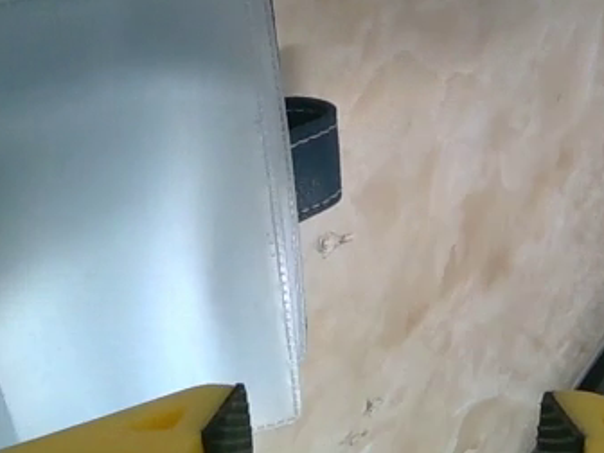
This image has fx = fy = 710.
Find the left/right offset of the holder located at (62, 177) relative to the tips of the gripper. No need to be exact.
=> Left 5 cm.
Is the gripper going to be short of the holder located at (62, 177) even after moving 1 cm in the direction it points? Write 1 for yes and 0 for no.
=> 1
